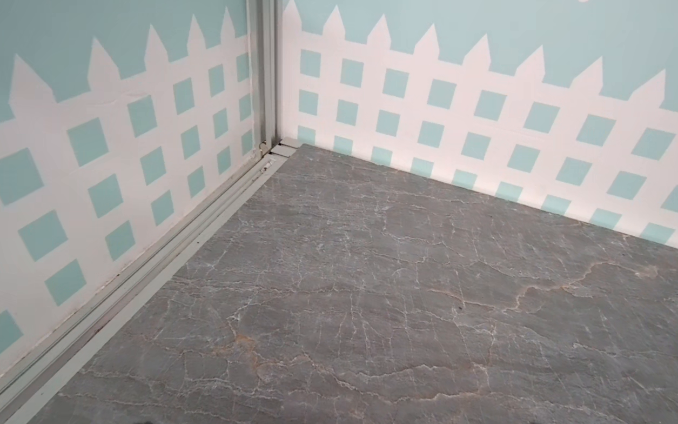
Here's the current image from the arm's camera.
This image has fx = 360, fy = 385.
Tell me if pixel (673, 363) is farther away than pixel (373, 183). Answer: No.
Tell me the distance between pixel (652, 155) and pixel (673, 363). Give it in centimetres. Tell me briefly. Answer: The distance from pixel (652, 155) to pixel (673, 363) is 23.6 cm.
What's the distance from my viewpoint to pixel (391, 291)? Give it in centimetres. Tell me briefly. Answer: The camera depth at pixel (391, 291) is 32.1 cm.
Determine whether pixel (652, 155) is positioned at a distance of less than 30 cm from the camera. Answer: No.
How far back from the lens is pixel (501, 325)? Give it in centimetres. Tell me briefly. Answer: From the lens, pixel (501, 325) is about 30.4 cm away.
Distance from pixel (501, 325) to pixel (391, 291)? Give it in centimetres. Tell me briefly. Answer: As the crow flies, pixel (391, 291) to pixel (501, 325) is 9.6 cm.
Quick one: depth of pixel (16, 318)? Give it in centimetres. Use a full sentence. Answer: From the viewpoint of this photo, pixel (16, 318) is 27.6 cm away.
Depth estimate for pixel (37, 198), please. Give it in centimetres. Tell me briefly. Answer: Looking through the camera, pixel (37, 198) is about 27.3 cm away.
